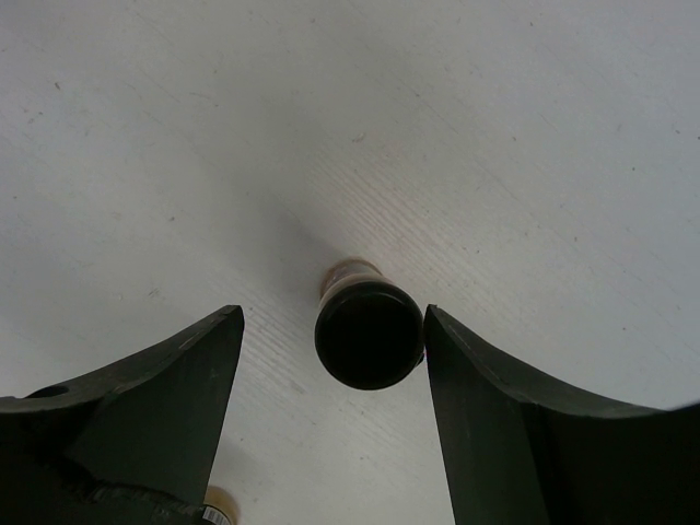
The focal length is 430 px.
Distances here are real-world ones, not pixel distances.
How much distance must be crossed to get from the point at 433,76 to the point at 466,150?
4.7 cm

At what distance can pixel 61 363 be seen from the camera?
251mm

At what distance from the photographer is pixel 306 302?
0.840ft

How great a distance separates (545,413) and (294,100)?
0.224 m

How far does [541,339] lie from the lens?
268mm

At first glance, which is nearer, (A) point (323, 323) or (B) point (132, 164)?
(A) point (323, 323)

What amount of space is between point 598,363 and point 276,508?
0.739ft

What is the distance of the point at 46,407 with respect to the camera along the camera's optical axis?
0.062 metres

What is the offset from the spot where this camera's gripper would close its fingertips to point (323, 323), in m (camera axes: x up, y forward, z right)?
(-0.003, 0.008, -0.004)

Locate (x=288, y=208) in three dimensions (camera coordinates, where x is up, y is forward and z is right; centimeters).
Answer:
(3.5, 24.9, -3.6)

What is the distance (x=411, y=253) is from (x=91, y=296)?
19.0 centimetres

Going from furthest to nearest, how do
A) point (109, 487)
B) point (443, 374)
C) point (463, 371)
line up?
1. point (443, 374)
2. point (463, 371)
3. point (109, 487)

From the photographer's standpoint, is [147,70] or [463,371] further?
[147,70]

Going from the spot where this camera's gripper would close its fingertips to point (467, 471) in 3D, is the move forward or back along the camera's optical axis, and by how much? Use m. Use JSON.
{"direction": "back", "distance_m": 0.053}

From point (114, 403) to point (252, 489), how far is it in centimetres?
22.9

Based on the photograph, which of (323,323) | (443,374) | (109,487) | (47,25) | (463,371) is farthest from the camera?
(47,25)

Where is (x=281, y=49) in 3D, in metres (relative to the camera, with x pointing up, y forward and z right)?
(0.123, 0.239, -0.039)

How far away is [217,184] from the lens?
24.5cm

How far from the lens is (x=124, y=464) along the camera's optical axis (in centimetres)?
7.4

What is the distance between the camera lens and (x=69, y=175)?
0.240 meters

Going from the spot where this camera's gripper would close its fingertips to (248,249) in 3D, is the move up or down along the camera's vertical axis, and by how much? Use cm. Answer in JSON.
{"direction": "up", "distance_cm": 2.8}

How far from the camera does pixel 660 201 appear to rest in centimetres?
26.2

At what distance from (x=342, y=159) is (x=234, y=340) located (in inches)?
5.53

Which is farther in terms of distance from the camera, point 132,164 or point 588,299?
point 588,299

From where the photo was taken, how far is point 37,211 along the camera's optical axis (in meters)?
0.241

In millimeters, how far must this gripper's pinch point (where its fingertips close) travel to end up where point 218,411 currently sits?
48

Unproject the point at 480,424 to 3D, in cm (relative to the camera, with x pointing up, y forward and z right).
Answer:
(-3.2, 8.7, 2.7)
